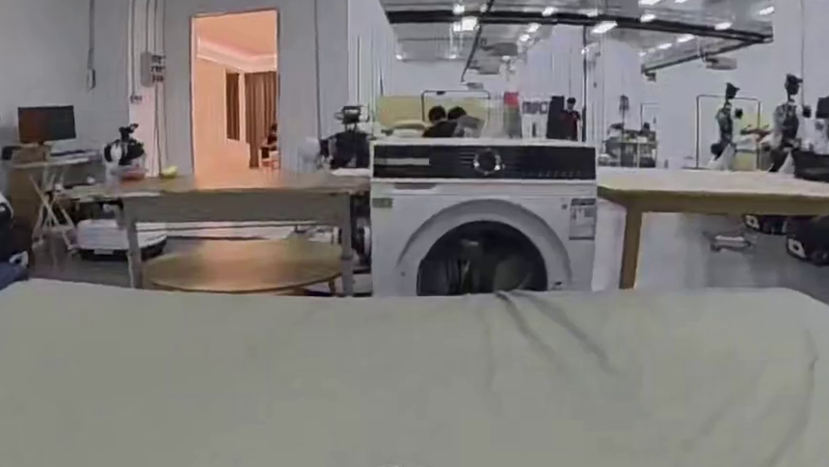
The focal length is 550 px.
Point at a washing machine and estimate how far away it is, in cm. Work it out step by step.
Pixel: (471, 216)
Endpoints: (370, 217), (596, 217)
Apparent size = 596 − 370 = 226 px
Physical size ≈ 57.9 cm
Depth = focal length × physical size / apparent size = 550 × 57.9 / 226 = 140.9 cm
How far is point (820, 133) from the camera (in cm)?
343.1
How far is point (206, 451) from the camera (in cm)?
48.2
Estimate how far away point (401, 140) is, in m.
1.369
